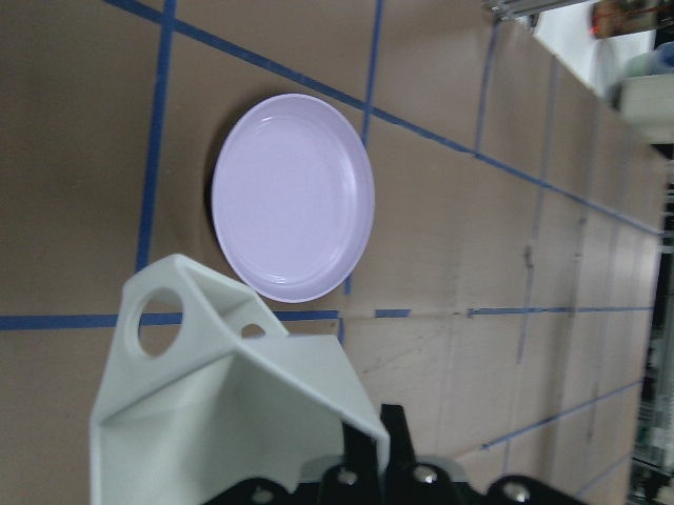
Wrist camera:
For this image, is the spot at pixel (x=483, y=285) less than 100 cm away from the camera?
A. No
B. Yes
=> B
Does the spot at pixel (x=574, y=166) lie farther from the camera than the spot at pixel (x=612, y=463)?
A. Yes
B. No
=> B
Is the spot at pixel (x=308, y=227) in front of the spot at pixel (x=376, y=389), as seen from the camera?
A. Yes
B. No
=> A
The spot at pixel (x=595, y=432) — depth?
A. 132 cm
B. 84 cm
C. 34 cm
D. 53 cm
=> A
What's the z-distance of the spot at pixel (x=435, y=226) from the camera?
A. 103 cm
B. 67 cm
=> B
